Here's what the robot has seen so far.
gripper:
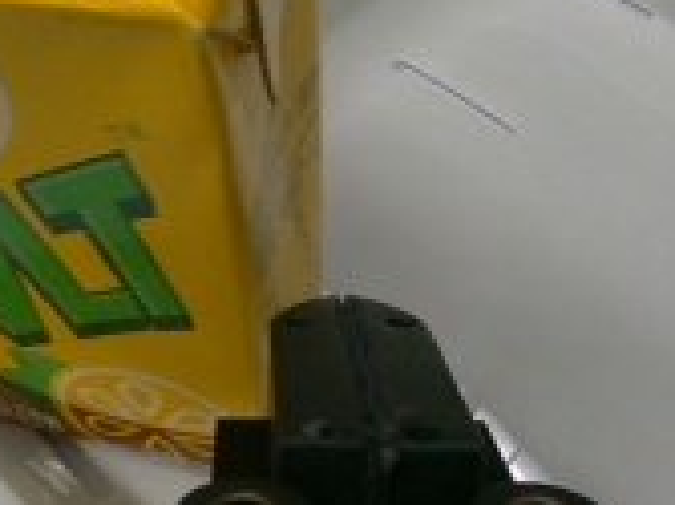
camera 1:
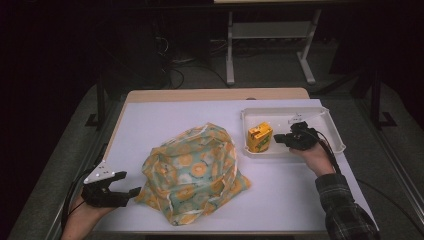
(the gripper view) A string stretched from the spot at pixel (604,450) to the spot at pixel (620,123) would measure eight centimetres.
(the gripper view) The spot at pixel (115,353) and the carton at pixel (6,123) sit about five centimetres from each other.
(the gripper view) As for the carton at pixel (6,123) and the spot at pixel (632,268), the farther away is the spot at pixel (632,268).
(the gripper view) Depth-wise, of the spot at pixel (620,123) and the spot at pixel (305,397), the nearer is the spot at pixel (305,397).
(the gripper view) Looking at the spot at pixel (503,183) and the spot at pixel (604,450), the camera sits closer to the spot at pixel (604,450).
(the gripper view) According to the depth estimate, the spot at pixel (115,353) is thirteen centimetres from the camera.
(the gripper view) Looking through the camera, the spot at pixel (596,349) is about eighteen centimetres away.
